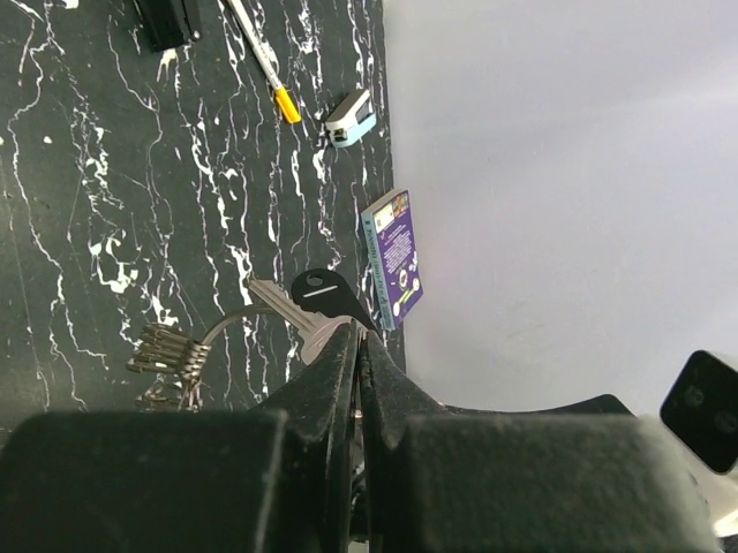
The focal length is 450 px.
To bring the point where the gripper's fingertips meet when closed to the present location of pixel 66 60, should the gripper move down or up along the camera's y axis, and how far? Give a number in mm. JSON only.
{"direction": "up", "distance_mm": 162}

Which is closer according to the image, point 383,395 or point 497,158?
point 383,395

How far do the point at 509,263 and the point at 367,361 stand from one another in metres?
0.686

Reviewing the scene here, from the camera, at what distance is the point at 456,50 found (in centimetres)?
72.3

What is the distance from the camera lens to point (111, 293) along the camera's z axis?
31.9cm

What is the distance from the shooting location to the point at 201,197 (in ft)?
1.290

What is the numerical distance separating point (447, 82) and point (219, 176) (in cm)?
48.0

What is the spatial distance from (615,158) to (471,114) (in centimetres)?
22.6

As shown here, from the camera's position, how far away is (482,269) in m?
0.771

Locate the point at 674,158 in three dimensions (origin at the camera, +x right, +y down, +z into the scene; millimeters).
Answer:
(432, -168, 617)

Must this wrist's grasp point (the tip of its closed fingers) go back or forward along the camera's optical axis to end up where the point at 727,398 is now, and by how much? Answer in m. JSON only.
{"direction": "forward", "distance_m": 0.042}

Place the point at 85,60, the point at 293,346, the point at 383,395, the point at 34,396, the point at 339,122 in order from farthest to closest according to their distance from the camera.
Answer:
the point at 339,122, the point at 293,346, the point at 85,60, the point at 34,396, the point at 383,395

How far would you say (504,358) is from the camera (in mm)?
785

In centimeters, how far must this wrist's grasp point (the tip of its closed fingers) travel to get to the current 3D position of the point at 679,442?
16.8

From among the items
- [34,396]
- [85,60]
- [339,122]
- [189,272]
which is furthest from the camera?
[339,122]

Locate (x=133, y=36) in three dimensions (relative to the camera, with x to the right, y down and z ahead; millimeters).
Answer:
(-170, -181, 332)

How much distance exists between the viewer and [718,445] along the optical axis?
189mm

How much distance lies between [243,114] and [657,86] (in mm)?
558

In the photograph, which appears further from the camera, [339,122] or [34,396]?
[339,122]

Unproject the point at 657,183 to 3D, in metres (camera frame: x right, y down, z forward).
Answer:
(0.419, -0.136, 0.631)

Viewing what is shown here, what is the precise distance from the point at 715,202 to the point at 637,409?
0.329 metres

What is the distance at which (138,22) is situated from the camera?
1.107ft

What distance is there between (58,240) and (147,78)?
0.473 feet

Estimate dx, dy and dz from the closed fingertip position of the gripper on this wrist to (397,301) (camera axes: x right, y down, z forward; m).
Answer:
(0.061, 0.016, 0.589)

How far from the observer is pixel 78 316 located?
299 mm

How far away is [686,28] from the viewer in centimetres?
58.7
